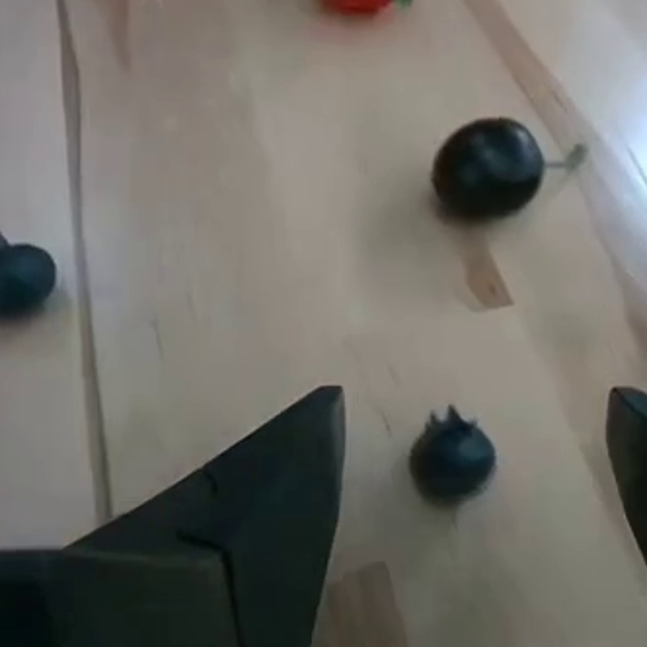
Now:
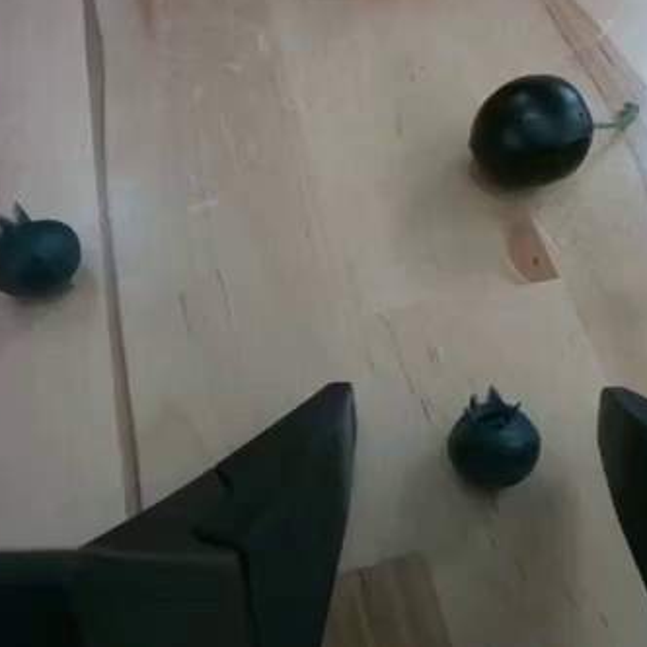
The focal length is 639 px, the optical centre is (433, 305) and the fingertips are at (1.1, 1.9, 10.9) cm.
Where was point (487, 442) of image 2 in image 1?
[447, 456]
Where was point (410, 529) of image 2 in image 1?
[372, 541]
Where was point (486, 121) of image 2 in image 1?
[446, 160]
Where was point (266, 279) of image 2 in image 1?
[235, 303]
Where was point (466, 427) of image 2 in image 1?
[427, 443]
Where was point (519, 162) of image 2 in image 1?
[476, 198]
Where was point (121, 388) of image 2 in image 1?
[92, 404]
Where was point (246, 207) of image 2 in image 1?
[217, 235]
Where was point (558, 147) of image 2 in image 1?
[513, 184]
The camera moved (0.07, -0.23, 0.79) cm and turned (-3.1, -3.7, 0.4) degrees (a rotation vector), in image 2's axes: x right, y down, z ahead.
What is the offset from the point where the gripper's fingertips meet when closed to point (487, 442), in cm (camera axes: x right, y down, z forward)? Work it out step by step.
Same point in image 1: (447, 456)
Lens distortion: small
Corrected for the turn = (447, 456) rotated by (3.1, 3.7, -0.4) degrees = (489, 420)
Shift in y = 420 − 442 = -22 px
Pixels from centre = 420 − 305 = 115 px
Depth = (focal length × move down − pixels from centre × move ahead) ÷ shift = (639 × (-0.23) − 115 × 0.79) ÷ (-22) = (-146.97 − 90.85) ÷ (-22) = -237.82 ÷ (-22) = 10.8 cm
Right of the camera = (x − centre x) × depth ÷ focal length = (487 − 433) × 10.8 ÷ 639 = 0.9 cm
Down from the camera = (y − centre y) × depth ÷ focal length = (442 − 305) × 10.8 ÷ 639 = 2.3 cm
Offset = (right, down, depth) − fingertips = (0.9, 2.3, 10.8) − (1.1, 1.9, 10.9) = (-0.2, 0.4, -0.1) cm
Between the fingers? yes
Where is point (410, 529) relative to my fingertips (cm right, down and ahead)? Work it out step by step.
Same point in image 1: (372, 541)
Lens distortion: small
Corrected for the turn = (372, 541) rotated by (3.1, 3.7, -0.4) degrees = (416, 502)
Shift in y = 502 − 529 = -27 px
Pixels from centre = 502 − 305 = 197 px
Depth = (focal length × move down − pixels from centre × move ahead) ÷ shift = (639 × (-0.23) − 197 × 0.79) ÷ (-27) = (-146.97 − 155.63) ÷ (-27) = -302.6 ÷ (-27) = 11.2 cm
Right of the camera = (x − centre x) × depth ÷ focal length = (410 − 433) × 11.2 ÷ 639 = -0.4 cm
Down from the camera = (y − centre y) × depth ÷ focal length = (529 − 305) × 11.2 ÷ 639 = 3.9 cm
Offset = (right, down, depth) − fingertips = (-0.4, 3.9, 11.2) − (1.1, 1.9, 10.9) = (-1.5, 2.0, 0.3) cm
Between the fingers? no
